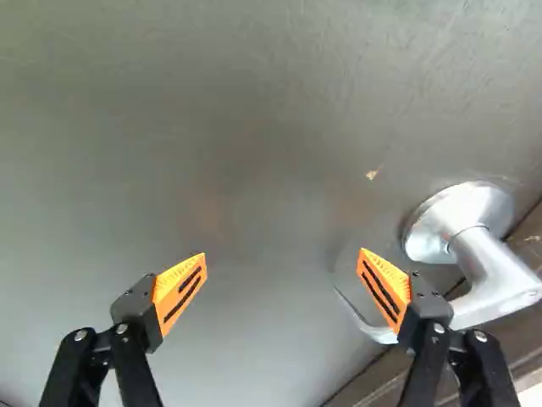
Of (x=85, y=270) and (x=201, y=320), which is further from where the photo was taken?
(x=201, y=320)

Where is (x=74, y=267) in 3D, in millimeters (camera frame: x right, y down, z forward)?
(-204, 56, 200)

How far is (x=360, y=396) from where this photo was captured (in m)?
0.345

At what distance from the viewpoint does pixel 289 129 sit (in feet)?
0.448

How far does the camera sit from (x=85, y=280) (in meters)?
0.209

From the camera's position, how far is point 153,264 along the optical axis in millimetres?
203

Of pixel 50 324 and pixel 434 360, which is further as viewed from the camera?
pixel 50 324

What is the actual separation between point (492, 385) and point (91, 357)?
0.181 m

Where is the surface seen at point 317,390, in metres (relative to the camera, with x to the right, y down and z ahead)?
(0.079, 0.355, 0.396)

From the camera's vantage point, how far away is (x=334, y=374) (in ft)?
1.183

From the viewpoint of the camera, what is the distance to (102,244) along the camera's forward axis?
187 millimetres

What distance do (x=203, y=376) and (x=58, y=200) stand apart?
0.343 m

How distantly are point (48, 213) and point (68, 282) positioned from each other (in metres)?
0.090

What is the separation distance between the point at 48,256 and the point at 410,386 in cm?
30.4

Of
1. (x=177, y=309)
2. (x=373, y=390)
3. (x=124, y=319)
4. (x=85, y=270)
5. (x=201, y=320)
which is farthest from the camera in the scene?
(x=373, y=390)

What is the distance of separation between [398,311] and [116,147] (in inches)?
8.36

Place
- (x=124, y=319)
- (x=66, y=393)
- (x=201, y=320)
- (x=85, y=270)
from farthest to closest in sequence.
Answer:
(x=201, y=320) > (x=85, y=270) > (x=124, y=319) > (x=66, y=393)

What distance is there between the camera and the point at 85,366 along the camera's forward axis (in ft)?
0.298

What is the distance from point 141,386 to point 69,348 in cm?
4.5

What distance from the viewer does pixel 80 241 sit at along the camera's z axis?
183 mm

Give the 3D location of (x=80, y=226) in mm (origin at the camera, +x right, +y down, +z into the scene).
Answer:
(-174, 13, 176)

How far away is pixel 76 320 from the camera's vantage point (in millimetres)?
243

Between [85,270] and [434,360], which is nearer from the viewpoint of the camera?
[434,360]
